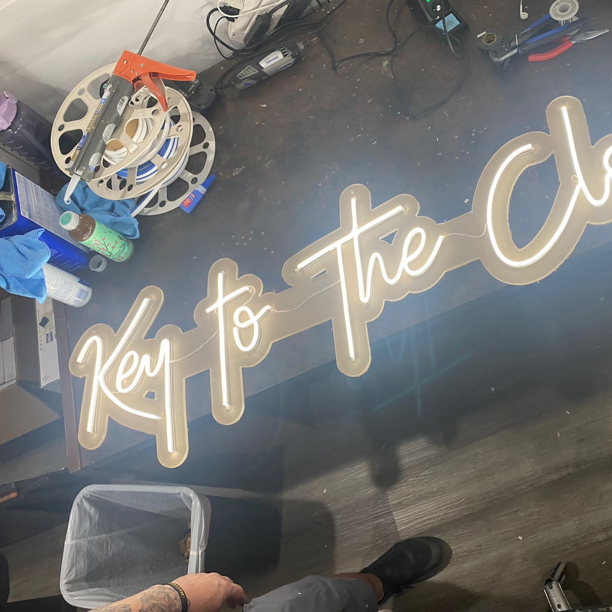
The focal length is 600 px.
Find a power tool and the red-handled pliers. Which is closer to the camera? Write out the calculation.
Power tool: pixel (265, 65), depth ≈ 137.3 cm
Red-handled pliers: pixel (566, 45), depth ≈ 120.1 cm
Depths: 120.1 < 137.3
Closer: red-handled pliers
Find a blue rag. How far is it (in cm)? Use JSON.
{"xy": [102, 210], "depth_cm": 134.1}
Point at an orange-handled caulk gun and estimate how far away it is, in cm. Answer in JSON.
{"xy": [115, 107], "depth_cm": 116.9}
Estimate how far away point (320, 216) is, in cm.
127.2
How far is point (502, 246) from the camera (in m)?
1.05
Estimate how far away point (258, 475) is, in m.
1.77
